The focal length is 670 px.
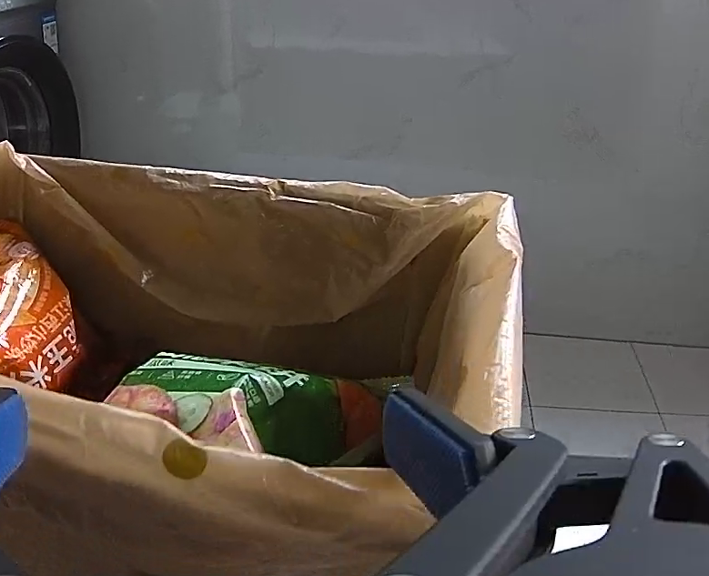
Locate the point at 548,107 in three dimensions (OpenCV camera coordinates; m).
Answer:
(0.419, -0.363, 1.356)

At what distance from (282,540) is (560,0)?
1.341 metres

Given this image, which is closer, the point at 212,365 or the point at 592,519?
the point at 592,519

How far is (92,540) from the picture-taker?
154 millimetres

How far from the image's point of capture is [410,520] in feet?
0.446

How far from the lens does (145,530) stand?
15.3 cm

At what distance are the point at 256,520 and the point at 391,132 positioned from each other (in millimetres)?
1320

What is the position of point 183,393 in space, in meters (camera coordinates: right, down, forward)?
(-0.064, 0.041, 0.251)

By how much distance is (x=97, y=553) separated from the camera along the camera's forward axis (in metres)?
0.156

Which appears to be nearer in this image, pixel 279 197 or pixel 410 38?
pixel 279 197

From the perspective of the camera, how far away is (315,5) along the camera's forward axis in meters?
1.302

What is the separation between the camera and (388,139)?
142.2cm

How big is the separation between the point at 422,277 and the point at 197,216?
0.123 metres

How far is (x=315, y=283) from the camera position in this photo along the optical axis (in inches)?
13.18

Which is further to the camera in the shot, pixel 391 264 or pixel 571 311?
pixel 571 311

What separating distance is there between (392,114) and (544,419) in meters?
0.698

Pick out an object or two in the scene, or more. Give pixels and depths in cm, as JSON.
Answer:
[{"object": "washing machine", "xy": [16, 68], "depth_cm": 114.5}, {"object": "green snack bag", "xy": [253, 400], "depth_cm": 26.0}, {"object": "brown plastic bag", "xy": [253, 259], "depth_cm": 34.2}]

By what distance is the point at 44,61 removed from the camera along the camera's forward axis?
3.931 feet
